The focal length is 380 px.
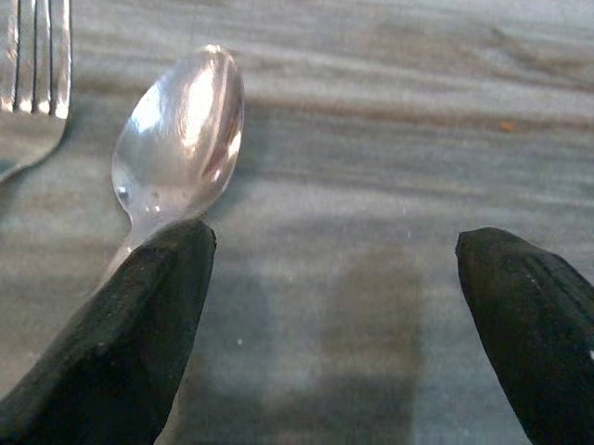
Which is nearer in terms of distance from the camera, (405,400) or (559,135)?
(405,400)

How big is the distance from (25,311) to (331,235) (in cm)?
8.8

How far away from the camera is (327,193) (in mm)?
129

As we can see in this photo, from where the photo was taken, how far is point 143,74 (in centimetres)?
14.8

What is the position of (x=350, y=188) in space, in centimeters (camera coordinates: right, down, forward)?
(1.9, -1.0, 13.1)

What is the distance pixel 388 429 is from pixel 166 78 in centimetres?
12.1

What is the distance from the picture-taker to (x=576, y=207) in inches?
5.50

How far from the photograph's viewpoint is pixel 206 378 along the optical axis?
0.310ft

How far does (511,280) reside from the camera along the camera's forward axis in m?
0.076

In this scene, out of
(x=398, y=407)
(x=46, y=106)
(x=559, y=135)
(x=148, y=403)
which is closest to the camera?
(x=148, y=403)

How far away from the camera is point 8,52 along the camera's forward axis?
0.144 m

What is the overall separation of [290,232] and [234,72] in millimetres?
57

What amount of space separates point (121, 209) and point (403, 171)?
0.323 ft

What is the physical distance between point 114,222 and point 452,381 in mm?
108

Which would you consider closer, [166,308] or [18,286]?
[166,308]

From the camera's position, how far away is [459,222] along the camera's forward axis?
129 millimetres

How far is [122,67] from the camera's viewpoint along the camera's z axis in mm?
148

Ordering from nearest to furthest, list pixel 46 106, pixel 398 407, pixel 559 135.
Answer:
pixel 398 407 < pixel 46 106 < pixel 559 135

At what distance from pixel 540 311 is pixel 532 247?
0.063 feet

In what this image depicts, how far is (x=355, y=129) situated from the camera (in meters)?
0.146

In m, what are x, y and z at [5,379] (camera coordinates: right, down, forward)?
(-0.070, 0.039, 0.089)

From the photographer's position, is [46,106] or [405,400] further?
[46,106]

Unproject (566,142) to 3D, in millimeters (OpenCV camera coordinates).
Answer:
(117, -33, 159)
